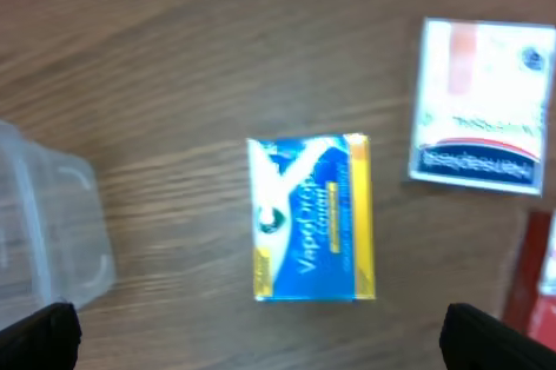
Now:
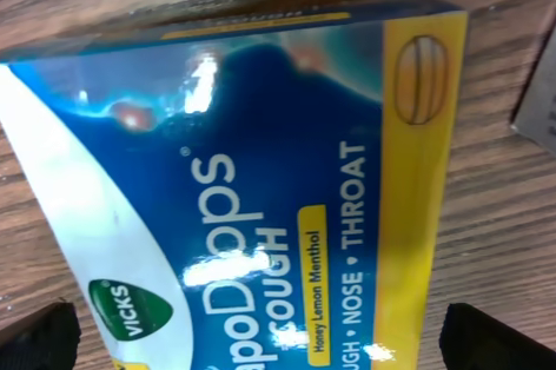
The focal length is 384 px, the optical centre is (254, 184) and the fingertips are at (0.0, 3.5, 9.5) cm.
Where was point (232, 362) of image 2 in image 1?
[303, 247]
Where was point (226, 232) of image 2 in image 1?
[307, 190]
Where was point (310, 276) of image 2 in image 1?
[332, 208]
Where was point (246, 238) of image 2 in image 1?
[313, 192]
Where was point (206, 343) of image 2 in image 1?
[295, 237]
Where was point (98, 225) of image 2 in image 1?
[270, 185]
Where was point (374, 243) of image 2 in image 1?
[351, 196]
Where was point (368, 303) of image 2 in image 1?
[351, 221]
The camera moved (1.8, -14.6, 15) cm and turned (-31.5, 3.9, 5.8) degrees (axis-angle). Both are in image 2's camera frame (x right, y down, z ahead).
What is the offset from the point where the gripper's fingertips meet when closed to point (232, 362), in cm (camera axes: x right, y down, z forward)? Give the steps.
In image 1: (303, 247)
Lens distortion: small
Corrected for the turn = (303, 247) rotated by (31.5, -3.9, -5.8) degrees = (274, 24)
Shift in y = 24 - 362 = -338 px
Pixels from centre = 24 - 184 = -160 px
Depth = (focal length · move down - pixels from centre · move ahead) / shift = (384 · (-14.6) - (-160) · 15) / (-338) = (-5606.4 - (-2400)) / (-338) = -3206.4 / (-338) = 9.5 cm
Right of the camera = (x - centre x) · depth / focal length = (232 - 254) · 9.5 / 384 = -0.5 cm
Down from the camera = (y - centre y) · depth / focal length = (362 - 184) · 9.5 / 384 = 4.4 cm
Offset = (right, down, depth) - fingertips = (-0.5, 4.4, 9.5) - (0.0, 3.5, 9.5) = (-0.5, 0.9, 0.0) cm
Would the fingertips close on that exact spot? yes
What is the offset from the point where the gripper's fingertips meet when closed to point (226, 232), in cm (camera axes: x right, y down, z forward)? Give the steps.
In image 1: (307, 190)
Lens distortion: small
Corrected for the turn = (307, 190) rotated by (31.5, -3.9, -5.8) degrees = (275, -47)
Shift in y = -47 - 232 = -279 px
Pixels from centre = -47 - 184 = -231 px
Depth = (focal length · move down - pixels from centre · move ahead) / shift = (384 · (-14.6) - (-231) · 15) / (-279) = (-5606.4 - (-3465)) / (-279) = -2141.4 / (-279) = 7.7 cm
Right of the camera = (x - centre x) · depth / focal length = (226 - 254) · 7.7 / 384 = -0.6 cm
Down from the camera = (y - centre y) · depth / focal length = (232 - 184) · 7.7 / 384 = 1.0 cm
Offset = (right, down, depth) - fingertips = (-0.6, 1.0, 7.7) - (0.0, 3.5, 9.5) = (-0.6, -2.5, -1.8) cm
Would the fingertips close on that exact spot? no
